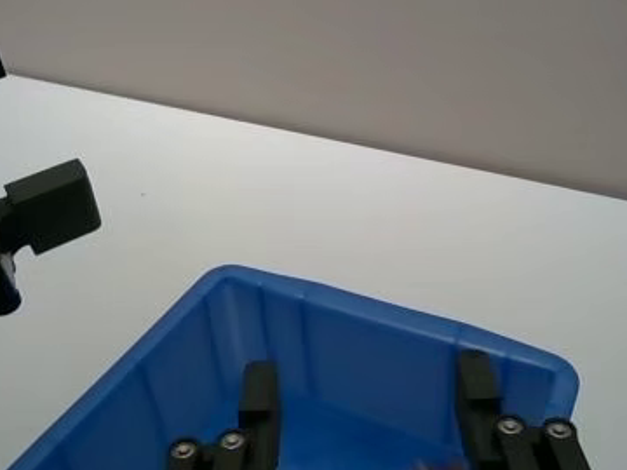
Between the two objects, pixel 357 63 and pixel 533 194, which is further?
pixel 357 63

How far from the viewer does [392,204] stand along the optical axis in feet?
1.630

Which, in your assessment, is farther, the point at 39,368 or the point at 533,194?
the point at 533,194

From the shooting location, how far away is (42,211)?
0.555ft

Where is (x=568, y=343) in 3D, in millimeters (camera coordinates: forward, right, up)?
(380, 143, -61)

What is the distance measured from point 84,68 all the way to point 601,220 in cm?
51.0

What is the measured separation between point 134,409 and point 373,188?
273mm

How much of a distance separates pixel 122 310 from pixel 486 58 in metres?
0.304

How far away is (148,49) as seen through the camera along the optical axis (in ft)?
2.084

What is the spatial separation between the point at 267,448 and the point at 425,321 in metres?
0.160

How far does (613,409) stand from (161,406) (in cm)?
22.2

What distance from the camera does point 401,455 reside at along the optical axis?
32.5cm

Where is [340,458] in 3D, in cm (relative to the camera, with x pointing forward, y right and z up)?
(32.6, 1.3, -10.5)

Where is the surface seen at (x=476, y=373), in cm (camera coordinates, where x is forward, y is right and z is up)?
(16.3, 3.9, -3.3)

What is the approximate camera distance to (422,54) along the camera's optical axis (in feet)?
1.669

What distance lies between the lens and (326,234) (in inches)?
18.75

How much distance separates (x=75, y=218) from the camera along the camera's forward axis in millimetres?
173

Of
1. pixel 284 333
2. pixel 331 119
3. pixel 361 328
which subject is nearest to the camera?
pixel 361 328

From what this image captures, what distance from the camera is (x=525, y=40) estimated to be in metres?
0.466

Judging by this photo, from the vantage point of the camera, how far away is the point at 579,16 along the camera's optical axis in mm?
440

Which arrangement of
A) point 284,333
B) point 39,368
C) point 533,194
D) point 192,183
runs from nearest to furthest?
point 284,333 < point 39,368 < point 533,194 < point 192,183

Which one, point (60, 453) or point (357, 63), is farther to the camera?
point (357, 63)

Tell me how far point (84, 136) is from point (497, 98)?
1.157ft
